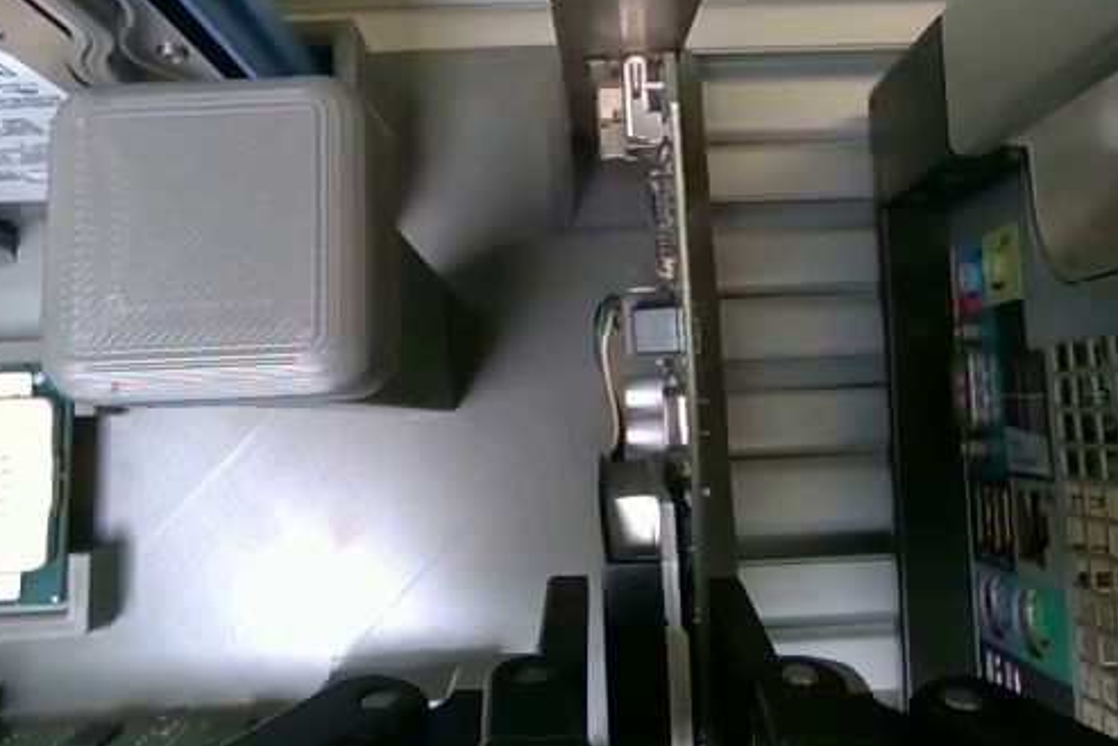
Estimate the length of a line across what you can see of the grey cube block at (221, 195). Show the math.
Actual size ≈ 2.8 cm
Edges: (219, 84), (225, 401)
Apparent size = √((225 − 219)² + (401 − 84)²) = 317 px
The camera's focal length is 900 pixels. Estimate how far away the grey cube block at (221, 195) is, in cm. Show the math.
Depth = focal length × actual size / apparent size = 900 × 2.8 / 317 = 7.9 cm
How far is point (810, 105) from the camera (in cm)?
22.8
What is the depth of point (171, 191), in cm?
7.6
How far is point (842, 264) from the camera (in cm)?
22.1
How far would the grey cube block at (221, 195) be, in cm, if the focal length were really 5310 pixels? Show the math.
Depth = focal length × actual size / apparent size = 5310 × 2.8 / 317 = 46.9 cm
